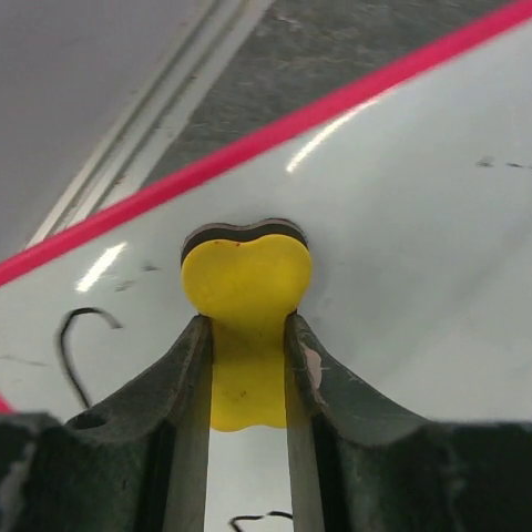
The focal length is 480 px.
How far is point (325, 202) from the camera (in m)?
0.150
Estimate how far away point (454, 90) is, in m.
0.138
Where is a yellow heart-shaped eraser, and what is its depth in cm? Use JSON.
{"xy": [245, 278], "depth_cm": 13.6}
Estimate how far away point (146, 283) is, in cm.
15.5
